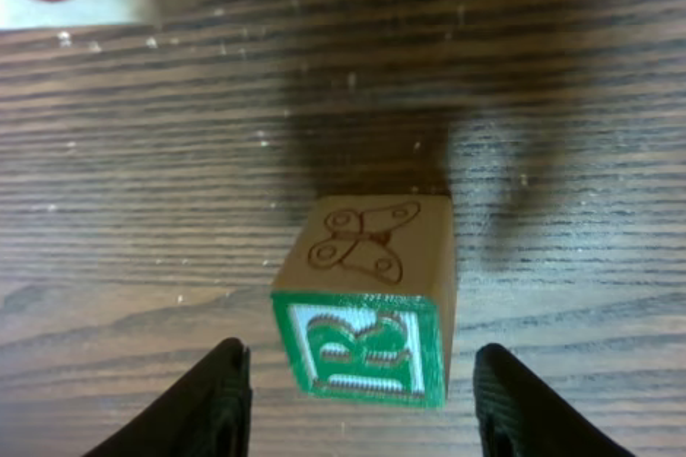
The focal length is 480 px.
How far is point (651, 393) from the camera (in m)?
0.119
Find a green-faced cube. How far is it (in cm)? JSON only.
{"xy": [364, 295], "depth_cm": 8.0}
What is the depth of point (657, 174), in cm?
8.8
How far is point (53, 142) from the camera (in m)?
0.115
